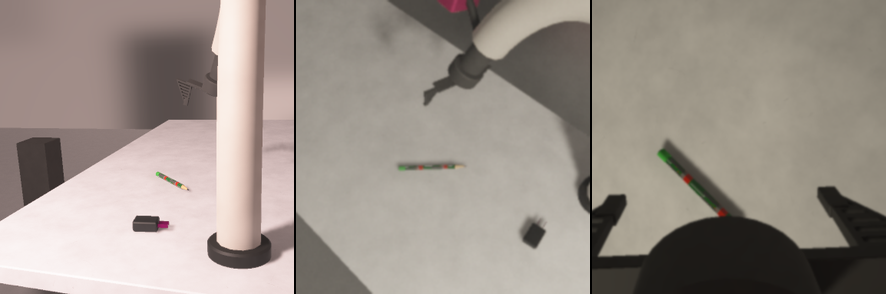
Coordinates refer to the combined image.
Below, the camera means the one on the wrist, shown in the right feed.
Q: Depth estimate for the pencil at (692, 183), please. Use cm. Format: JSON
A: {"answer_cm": 32.5}
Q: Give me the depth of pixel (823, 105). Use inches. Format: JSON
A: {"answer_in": 11.3}
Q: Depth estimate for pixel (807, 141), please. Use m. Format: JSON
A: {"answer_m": 0.295}
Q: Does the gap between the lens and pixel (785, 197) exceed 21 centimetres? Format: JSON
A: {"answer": true}
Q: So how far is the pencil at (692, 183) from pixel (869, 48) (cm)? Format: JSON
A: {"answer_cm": 22.2}
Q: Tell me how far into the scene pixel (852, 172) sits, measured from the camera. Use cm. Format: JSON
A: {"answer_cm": 28.6}
